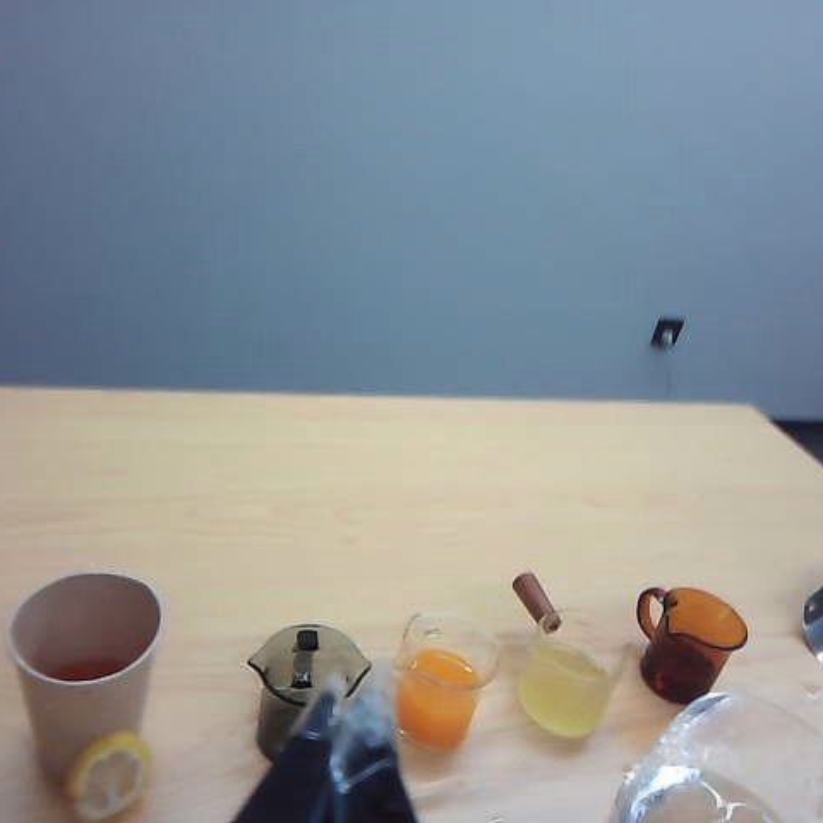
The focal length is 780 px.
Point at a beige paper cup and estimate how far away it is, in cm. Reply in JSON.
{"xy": [84, 633], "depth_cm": 41.1}
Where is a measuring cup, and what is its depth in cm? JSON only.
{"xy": [698, 630], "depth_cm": 54.0}
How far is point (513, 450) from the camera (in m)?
0.800
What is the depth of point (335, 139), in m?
1.697
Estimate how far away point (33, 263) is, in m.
1.675
